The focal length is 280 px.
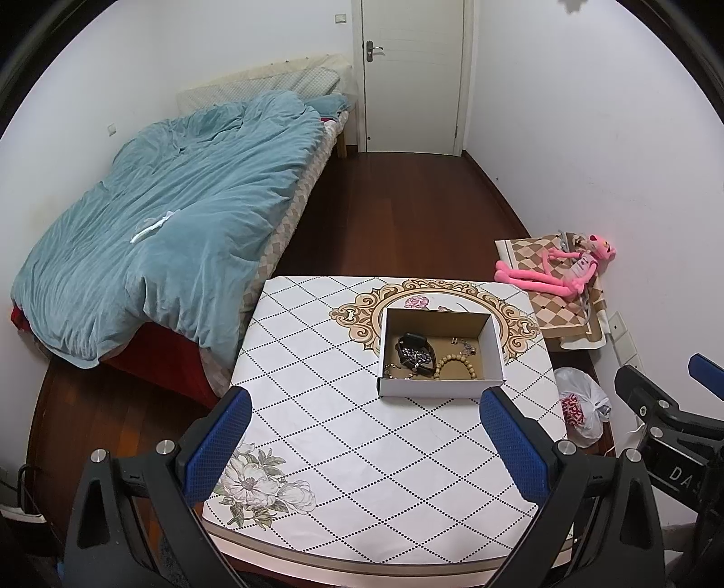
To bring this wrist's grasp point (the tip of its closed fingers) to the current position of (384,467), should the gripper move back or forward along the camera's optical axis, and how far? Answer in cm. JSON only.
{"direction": "forward", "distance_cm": 20.8}

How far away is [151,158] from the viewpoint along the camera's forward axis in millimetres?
1090

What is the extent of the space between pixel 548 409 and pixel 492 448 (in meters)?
0.127

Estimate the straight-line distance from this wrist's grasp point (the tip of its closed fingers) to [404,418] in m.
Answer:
0.290

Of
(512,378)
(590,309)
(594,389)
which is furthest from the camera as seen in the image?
(590,309)

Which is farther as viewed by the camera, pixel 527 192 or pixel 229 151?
pixel 527 192

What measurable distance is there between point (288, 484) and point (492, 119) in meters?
2.148

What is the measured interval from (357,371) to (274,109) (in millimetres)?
1495

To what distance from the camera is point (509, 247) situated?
0.980m

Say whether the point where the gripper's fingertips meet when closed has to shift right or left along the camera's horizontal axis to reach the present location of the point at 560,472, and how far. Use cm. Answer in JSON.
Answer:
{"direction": "right", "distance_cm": 5.8}

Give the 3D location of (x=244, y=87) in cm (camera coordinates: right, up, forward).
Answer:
(-93.9, 172.0, 151.1)

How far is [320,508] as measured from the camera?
30.0 cm

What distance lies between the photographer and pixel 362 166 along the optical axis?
6.489ft

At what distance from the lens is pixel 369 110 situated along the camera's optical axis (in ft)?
6.130

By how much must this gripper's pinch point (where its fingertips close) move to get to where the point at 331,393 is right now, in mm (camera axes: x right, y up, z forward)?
(-49, -98, 282)

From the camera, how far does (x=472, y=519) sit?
27.8cm

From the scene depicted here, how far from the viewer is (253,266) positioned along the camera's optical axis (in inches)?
21.11

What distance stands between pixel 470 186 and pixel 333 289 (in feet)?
5.638

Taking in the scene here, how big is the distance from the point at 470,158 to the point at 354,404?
2314 mm

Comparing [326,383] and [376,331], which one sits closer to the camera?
[326,383]

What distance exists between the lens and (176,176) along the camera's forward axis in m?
0.808

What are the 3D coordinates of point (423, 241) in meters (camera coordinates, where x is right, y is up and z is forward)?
(0.298, 0.332, 1.352)

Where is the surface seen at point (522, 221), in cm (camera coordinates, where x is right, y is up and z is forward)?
(89.3, 48.2, 133.5)

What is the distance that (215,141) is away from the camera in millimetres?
1162

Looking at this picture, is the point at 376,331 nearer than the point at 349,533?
No

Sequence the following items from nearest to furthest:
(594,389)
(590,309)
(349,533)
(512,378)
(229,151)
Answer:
(349,533) → (512,378) → (594,389) → (590,309) → (229,151)

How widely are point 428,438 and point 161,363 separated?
0.599 m
